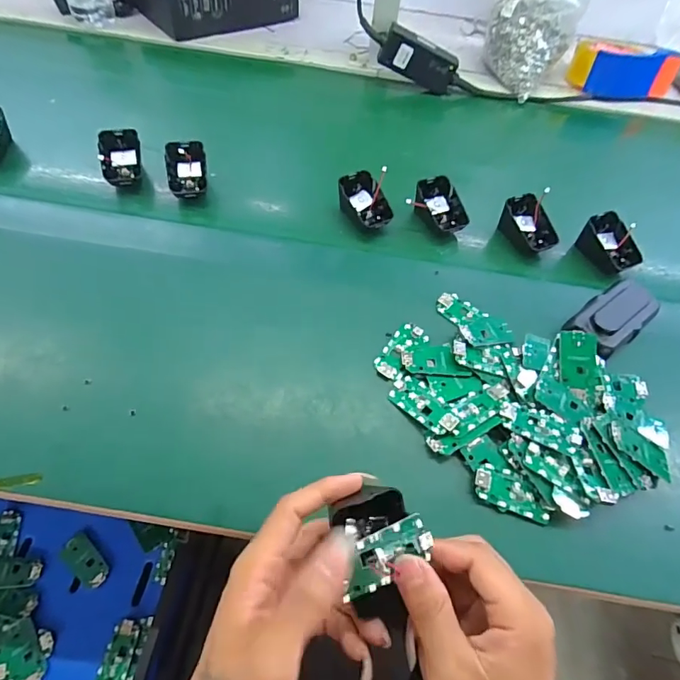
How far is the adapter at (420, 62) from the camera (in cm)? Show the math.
Endpoints: (383, 42), (453, 81)
Physical size ≈ 11.8 cm
Apparent size = √((453 − 383)² + (81 − 42)²) = 80 px
Focal length ≈ 450 px
Distance from the camera = focal length × physical size / apparent size = 450 × 11.8 / 80 = 66.4 cm
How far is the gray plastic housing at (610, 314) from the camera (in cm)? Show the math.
Endpoints: (597, 352), (654, 296)
Physical size ≈ 7.9 cm
Apparent size = √((654 − 597)² + (352 − 296)²) = 80 px
Distance from the camera = focal length × physical size / apparent size = 450 × 7.9 / 80 = 44.4 cm
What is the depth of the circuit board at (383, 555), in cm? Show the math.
Endpoints: (347, 586), (433, 543)
Physical size ≈ 5.3 cm
Apparent size = √((433 − 347)² + (586 − 543)²) = 96 px
Distance from the camera = focal length × physical size / apparent size = 450 × 5.3 / 96 = 24.8 cm
